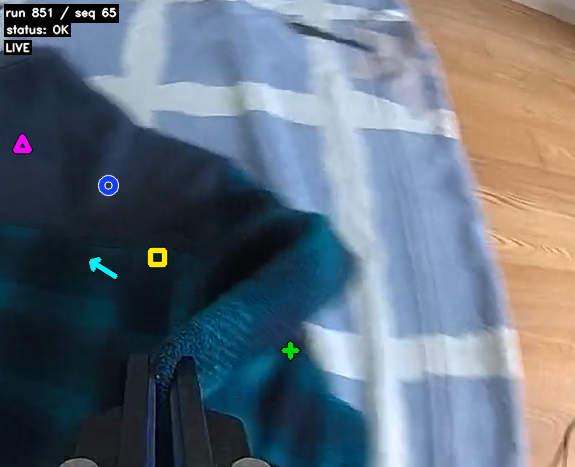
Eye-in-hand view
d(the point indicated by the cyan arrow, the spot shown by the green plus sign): 12.0 cm.
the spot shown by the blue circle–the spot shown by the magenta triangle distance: 6.7 cm.
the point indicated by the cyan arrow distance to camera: 27.6 cm.
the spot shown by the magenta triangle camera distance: 30.3 cm.
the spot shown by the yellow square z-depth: 28.6 cm.
